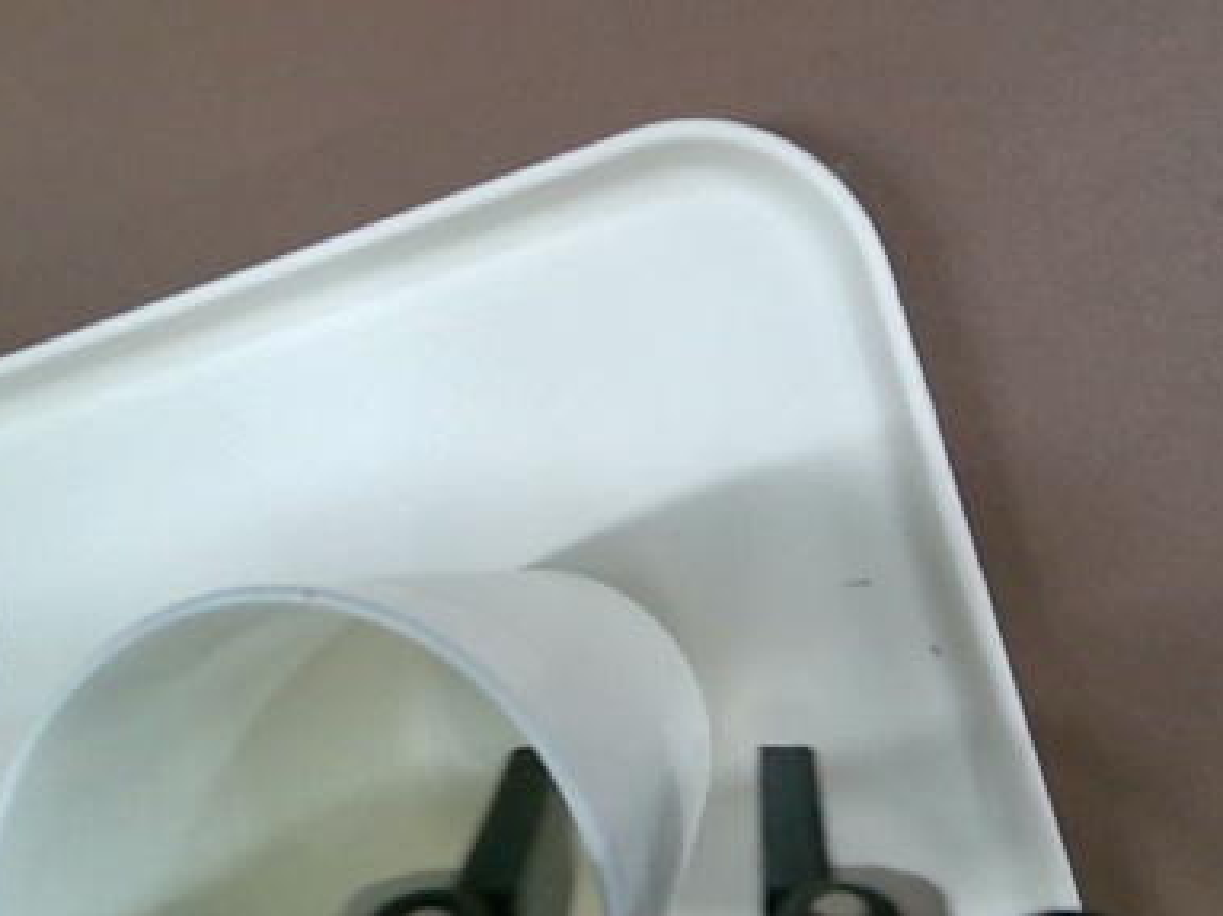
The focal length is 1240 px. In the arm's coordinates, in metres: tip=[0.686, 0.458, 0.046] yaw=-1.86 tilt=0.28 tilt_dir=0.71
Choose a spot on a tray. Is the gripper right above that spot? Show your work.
Tray: pixel (621, 365)
Spot straight below the gripper: (657, 811)
Error right in the picture ~ -0.017 m
Error up in the picture ~ 0.061 m
Picture right, in the arm's axes = (cos(yaw), sin(yaw)) = (cos(-1.86), sin(-1.86)) = (-0.285, -0.958)
Picture up, in the arm's axes = (-sin(yaw), cos(yaw)) = (0.958, -0.285)
Move = error right * picture right + error up * picture up = -0.017 * (-0.285, -0.958) + 0.061 * (0.958, -0.285) = (0.063, -0.001) m
New position = tip + move = (0.686, 0.458) + (0.063, -0.001) = (0.749, 0.457) m
Distance to move = sqrt(0.063**2 + (-0.001)**2) = 0.063 m
Lined up (within 0.02 m)? 0.063 >= 0.02, so no
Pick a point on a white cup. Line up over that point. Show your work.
White cup: pixel (273, 748)
Spot straight below the gripper: (657, 811)
Error right in the picture ~ -0.062 m
Error up in the picture ~ 0.004 m
Picture right, in the arm's axes = (cos(yaw), sin(yaw)) = (cos(-1.86), sin(-1.86)) = (-0.285, -0.958)
Picture up, in the arm's axes = (-sin(yaw), cos(yaw)) = (0.958, -0.285)
Move = error right * picture right + error up * picture up = -0.062 * (-0.285, -0.958) + 0.004 * (0.958, -0.285) = (0.022, 0.058) m
New position = tip + move = (0.686, 0.458) + (0.022, 0.058) = (0.708, 0.516) m
Distance to move = sqrt(0.022**2 + 0.058**2) = 0.062 m
Lined up before moving (within 0.02 m)? 0.062 >= 0.02, so no
